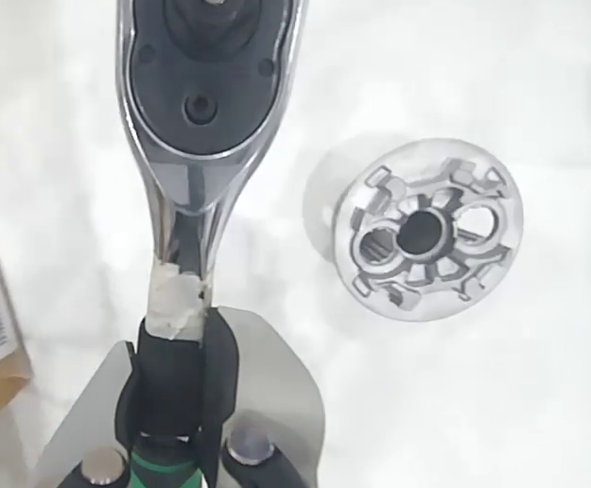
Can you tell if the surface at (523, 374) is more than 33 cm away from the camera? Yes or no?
No
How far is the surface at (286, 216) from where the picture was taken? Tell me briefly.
About 21.2 cm from the camera.
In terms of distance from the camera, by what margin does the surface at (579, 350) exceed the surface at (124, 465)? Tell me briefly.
It's 15.3 cm farther away.
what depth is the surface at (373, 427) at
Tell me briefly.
Depth: 23.0 cm.
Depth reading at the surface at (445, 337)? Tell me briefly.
Looks like 22.4 cm.
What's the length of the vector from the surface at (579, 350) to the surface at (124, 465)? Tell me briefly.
Looks like 21.9 cm.
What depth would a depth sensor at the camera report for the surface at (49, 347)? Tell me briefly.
Looks like 21.8 cm.
